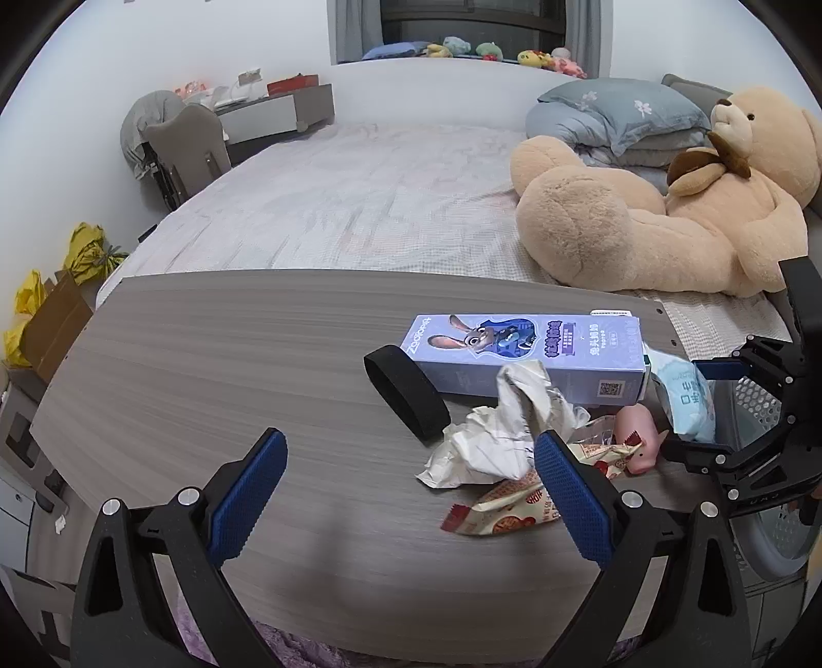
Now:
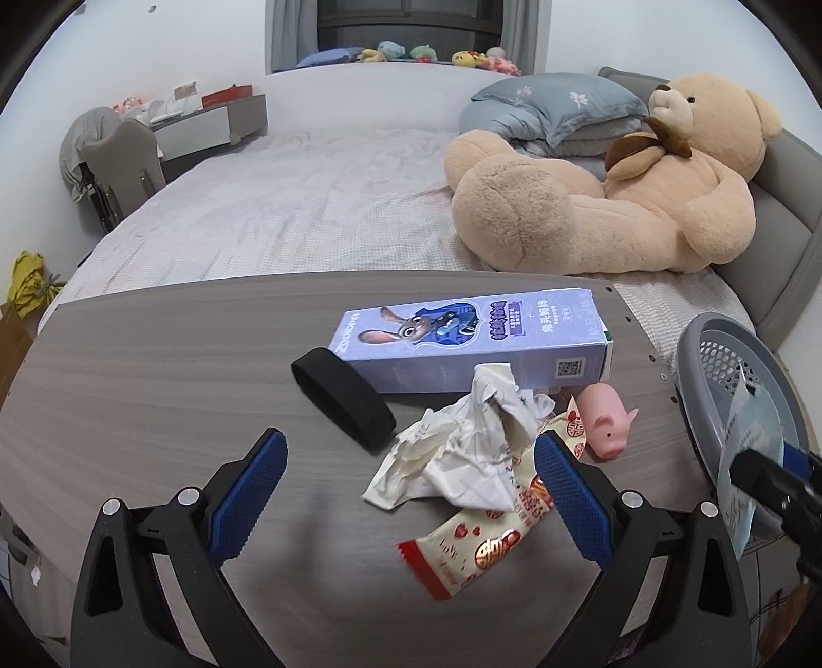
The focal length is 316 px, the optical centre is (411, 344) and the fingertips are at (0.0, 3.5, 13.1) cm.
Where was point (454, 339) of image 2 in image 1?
[513, 352]
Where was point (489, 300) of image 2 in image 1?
[547, 319]
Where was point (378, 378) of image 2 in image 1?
[441, 379]
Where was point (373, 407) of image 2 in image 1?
[432, 404]
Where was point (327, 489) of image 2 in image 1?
[381, 471]
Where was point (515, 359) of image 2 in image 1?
[562, 377]
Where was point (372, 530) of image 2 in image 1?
[416, 511]
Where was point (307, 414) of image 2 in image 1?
[371, 403]
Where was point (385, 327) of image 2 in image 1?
[452, 333]
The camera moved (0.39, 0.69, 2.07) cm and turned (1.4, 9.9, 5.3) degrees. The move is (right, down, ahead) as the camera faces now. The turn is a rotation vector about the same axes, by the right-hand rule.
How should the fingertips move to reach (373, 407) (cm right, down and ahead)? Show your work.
In image 1: (432, 404)
Lens distortion: too large to triangulate
Estimated depth ≈ 15.6 cm
Right of the camera = (x − centre x) × depth ÷ focal length = (373 − 411) × 15.6 ÷ 316 = -1.9 cm
Down from the camera = (y − centre y) × depth ÷ focal length = (407 − 344) × 15.6 ÷ 316 = 3.1 cm
From the fingertips = (right, down, depth) − fingertips = (-1.9, 3.1, 15.6) − (0.0, 3.5, 13.1) = (-1.9, -0.4, 2.5) cm
If I closed now, would that point be between the fingertips? no
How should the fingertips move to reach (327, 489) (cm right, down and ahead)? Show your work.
In image 1: (381, 471)
Lens distortion: too large to triangulate
Estimated depth ≈ 15.1 cm
Right of the camera ≈ -4.5 cm
Down from the camera ≈ 7.7 cm
From the fingertips = (right, down, depth) − fingertips = (-4.5, 7.7, 15.1) − (0.0, 3.5, 13.1) = (-4.5, 4.2, 2.0) cm
If I closed now, would that point be between the fingertips? no
